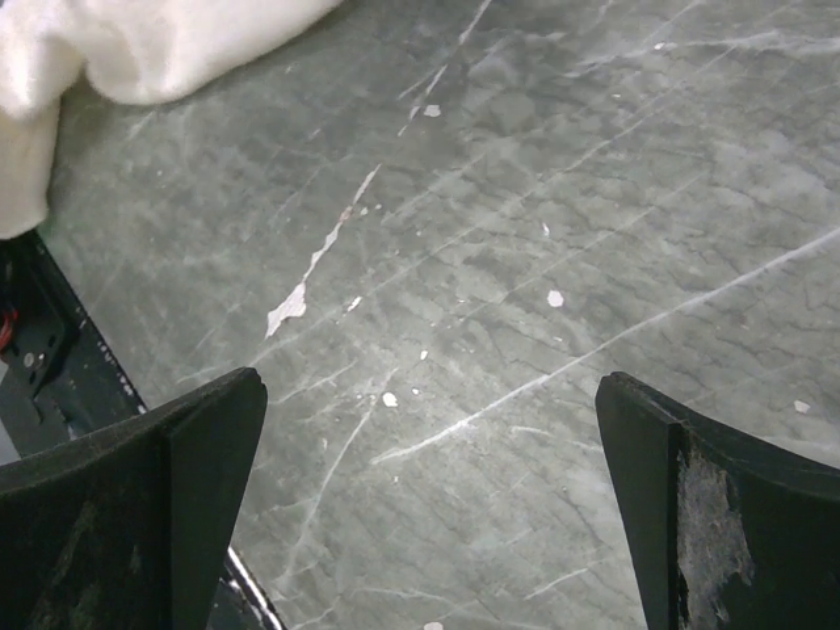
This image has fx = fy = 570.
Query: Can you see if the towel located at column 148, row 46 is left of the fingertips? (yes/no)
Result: yes
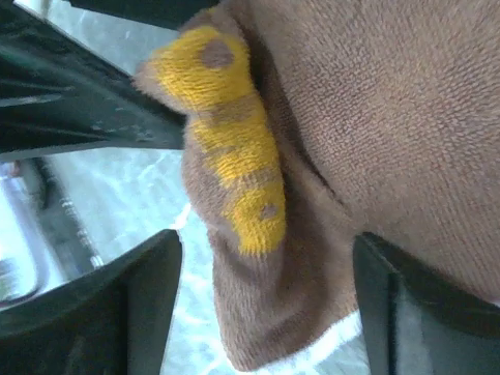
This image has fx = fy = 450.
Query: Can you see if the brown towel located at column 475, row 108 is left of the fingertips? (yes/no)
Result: no
